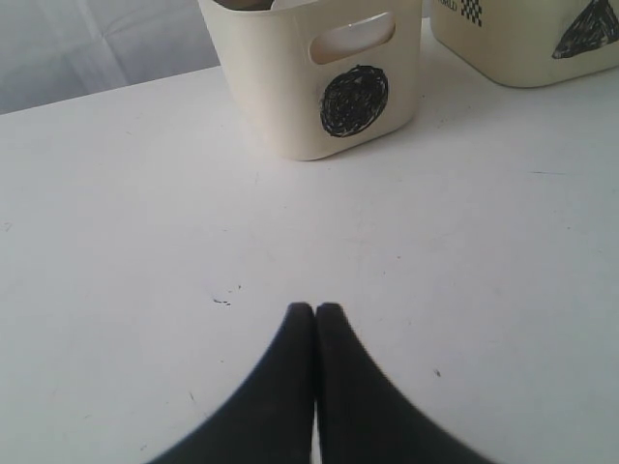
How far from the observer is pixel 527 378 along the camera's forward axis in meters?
0.259

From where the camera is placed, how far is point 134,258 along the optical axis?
0.399 meters

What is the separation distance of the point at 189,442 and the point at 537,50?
19.39 inches

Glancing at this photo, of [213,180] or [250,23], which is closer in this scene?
[250,23]

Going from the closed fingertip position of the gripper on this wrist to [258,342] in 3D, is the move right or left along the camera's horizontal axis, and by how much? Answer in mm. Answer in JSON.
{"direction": "left", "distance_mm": 33}

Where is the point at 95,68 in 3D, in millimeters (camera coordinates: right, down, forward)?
(-326, -218, 736)

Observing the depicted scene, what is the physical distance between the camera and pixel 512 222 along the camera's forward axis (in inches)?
14.06

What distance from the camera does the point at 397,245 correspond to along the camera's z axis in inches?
14.13

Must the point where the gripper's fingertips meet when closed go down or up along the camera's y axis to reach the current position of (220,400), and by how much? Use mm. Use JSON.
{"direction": "down", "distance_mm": 79}

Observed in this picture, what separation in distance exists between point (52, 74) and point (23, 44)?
0.176 ft

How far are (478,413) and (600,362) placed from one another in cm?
7.4

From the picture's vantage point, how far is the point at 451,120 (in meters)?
0.484

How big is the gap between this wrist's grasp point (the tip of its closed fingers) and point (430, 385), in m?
0.172

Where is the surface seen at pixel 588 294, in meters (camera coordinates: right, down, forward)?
(0.173, 0.052, 0.296)

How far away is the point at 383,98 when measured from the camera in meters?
0.444

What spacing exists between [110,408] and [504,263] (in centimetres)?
26.8

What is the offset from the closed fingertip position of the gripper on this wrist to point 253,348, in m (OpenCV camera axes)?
(-0.036, 0.056, 0.186)

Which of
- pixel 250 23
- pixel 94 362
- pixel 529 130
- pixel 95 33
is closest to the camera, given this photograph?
pixel 94 362

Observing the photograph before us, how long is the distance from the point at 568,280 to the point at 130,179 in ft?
1.348

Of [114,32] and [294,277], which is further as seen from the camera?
[114,32]

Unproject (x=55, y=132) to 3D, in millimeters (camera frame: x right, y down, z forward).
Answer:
(-329, -101, 627)

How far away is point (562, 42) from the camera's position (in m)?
0.450

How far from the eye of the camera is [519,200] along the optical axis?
376mm

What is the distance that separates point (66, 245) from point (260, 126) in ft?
0.682

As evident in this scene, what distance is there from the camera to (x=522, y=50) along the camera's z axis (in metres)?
0.463

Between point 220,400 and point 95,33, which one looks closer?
point 220,400

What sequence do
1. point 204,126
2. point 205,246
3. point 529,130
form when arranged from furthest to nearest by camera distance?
1. point 204,126
2. point 529,130
3. point 205,246
